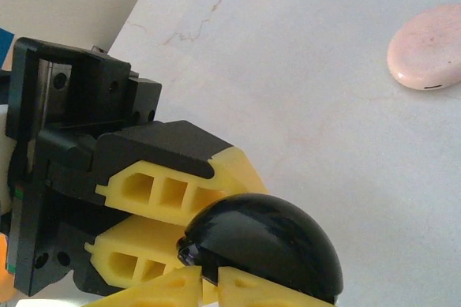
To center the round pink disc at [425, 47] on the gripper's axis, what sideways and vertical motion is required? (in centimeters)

You'd move 12.4 cm to the right and 5.5 cm up.

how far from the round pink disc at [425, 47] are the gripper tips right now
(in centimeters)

The gap is 18.4 cm.

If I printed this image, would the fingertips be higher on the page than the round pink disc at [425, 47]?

No.

